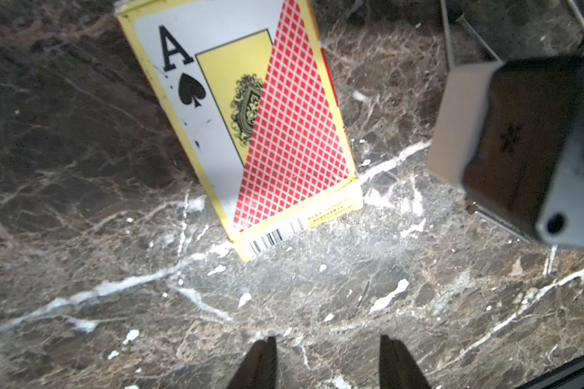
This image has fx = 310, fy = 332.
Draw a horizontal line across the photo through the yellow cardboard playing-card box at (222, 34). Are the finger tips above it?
No.

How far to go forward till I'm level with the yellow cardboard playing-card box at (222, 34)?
62 mm in the pointing direction.

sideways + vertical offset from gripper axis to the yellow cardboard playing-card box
39 mm to the left and 80 mm up to line up with the yellow cardboard playing-card box.

